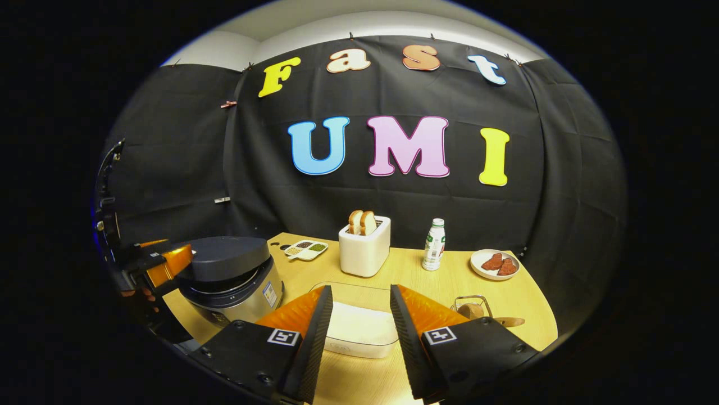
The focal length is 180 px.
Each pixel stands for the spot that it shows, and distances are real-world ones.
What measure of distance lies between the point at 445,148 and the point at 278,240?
933mm

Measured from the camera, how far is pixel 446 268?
22.22 inches

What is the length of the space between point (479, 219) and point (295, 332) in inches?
35.06

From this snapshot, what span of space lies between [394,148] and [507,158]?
22.56 inches

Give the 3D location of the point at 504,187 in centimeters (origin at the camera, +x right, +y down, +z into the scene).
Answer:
(68.7, -10.6, 66.2)

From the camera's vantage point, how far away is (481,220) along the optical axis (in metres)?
0.725

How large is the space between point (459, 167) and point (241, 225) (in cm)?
120.9

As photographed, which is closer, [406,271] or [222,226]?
[406,271]

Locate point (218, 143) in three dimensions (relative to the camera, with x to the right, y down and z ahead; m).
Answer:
(-0.797, -0.401, 0.699)

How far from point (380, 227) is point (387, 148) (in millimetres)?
414

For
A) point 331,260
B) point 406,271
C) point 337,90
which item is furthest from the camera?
point 337,90

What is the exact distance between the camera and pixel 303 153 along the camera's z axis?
827 mm

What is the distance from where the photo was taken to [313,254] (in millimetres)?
672

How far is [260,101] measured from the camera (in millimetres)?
765

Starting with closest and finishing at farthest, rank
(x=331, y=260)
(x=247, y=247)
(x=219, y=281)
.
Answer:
(x=219, y=281) → (x=247, y=247) → (x=331, y=260)

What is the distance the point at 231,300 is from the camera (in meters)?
0.199

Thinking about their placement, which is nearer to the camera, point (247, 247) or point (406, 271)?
point (247, 247)

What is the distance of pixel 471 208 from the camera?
2.392ft

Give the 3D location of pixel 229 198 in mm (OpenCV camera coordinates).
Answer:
(-761, -53, 832)

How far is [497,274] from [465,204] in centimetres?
40.0

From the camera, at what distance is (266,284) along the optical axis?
296 mm

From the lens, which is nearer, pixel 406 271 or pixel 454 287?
pixel 454 287

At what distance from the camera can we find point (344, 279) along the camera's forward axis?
0.537m
